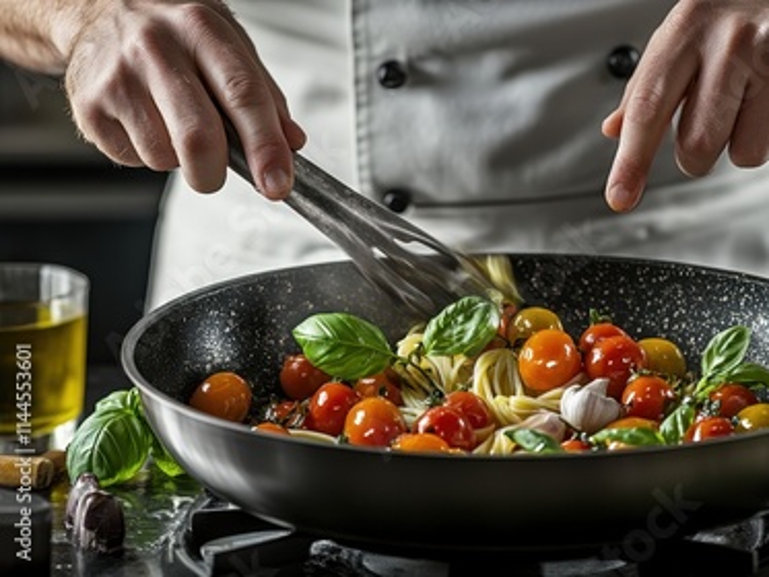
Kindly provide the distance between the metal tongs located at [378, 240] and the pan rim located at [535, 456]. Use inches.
8.9 in

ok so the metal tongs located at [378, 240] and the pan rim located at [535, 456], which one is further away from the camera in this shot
The metal tongs

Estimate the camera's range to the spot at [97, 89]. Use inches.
43.3 in

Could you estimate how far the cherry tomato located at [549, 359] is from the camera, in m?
1.092 m

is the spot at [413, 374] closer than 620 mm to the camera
No

